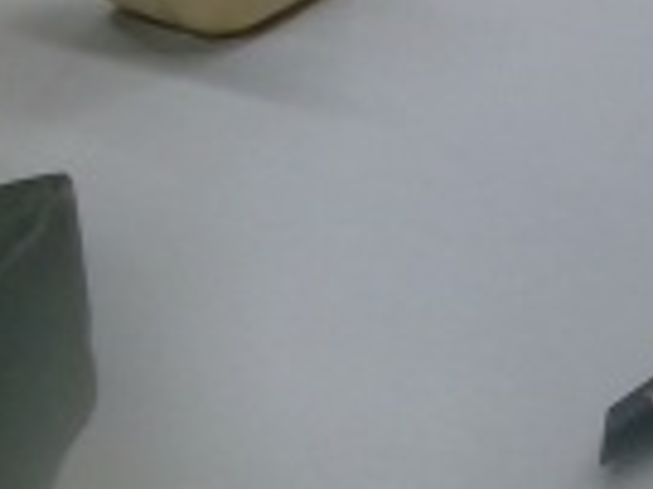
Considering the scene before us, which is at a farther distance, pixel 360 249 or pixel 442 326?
pixel 360 249

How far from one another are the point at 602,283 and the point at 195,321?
99mm

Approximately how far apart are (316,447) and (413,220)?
0.08m

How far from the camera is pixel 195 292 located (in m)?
0.28

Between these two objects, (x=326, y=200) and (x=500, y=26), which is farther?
(x=500, y=26)

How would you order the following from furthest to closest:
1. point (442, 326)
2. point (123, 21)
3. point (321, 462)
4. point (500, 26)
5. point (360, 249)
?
point (123, 21)
point (500, 26)
point (360, 249)
point (442, 326)
point (321, 462)

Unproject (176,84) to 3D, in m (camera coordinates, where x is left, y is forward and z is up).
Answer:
(0.049, 0.367, 0.055)

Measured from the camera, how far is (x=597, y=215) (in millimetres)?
274

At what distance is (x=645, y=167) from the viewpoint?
0.29 metres

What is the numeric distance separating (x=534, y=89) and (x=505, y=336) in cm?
11.6

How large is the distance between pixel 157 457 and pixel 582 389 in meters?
0.09

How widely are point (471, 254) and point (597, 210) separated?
37 mm

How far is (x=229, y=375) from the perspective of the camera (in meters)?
0.25

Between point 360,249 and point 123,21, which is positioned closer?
point 360,249

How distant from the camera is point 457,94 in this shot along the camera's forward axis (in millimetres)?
336

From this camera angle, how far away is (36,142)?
347mm

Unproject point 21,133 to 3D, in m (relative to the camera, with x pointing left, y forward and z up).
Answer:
(0.095, 0.354, 0.037)

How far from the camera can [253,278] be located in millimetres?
276

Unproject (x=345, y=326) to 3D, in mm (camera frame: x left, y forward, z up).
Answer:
(-6, 255, -19)

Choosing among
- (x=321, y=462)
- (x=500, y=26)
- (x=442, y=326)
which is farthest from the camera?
(x=500, y=26)

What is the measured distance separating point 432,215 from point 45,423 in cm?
20.8

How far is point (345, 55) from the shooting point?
14.48 inches

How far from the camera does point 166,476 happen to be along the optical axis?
228mm
